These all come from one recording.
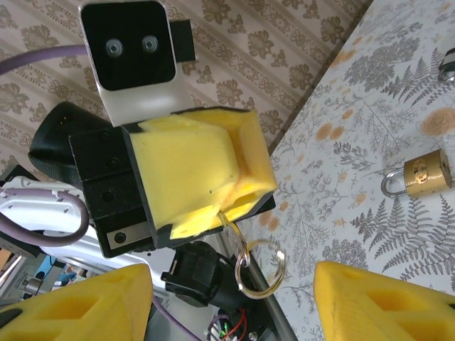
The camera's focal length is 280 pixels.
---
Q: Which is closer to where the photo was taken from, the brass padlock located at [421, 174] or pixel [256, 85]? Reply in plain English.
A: The brass padlock located at [421, 174] is closer to the camera.
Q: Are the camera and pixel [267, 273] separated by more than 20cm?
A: yes
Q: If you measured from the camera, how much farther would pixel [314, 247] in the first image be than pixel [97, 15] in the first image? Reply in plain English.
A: About 27.8cm.
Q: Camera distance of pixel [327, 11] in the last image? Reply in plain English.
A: 70.2cm from the camera.
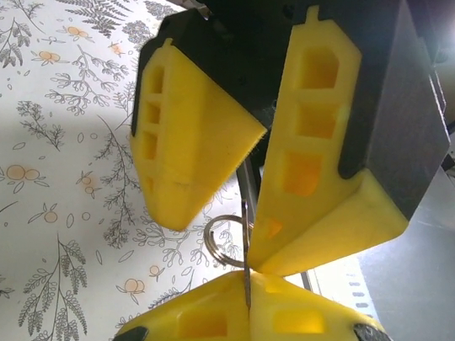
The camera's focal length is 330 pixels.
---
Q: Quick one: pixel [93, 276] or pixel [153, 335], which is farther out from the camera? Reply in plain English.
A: Pixel [93, 276], I'd say.
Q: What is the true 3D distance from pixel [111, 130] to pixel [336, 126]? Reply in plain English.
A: ~27.3cm
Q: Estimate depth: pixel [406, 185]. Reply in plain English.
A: It's roughly 7.7cm from the lens.
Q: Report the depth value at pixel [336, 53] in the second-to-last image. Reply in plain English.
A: It's roughly 73.7cm from the lens.
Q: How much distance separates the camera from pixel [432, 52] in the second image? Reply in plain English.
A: It's about 8.6cm away.
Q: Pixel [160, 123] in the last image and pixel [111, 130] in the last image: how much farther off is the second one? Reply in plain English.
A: Pixel [111, 130] in the last image sits 19.0cm further back.
